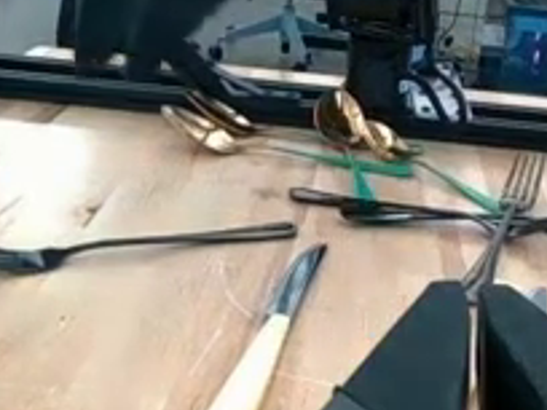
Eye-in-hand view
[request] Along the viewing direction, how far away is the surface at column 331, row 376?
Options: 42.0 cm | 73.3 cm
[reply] 42.0 cm
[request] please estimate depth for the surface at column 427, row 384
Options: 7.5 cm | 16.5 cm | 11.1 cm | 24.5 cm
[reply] 7.5 cm
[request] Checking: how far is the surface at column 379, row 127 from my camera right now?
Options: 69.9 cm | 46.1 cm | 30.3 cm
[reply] 69.9 cm
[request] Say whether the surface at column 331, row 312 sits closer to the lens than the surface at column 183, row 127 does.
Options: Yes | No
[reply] Yes
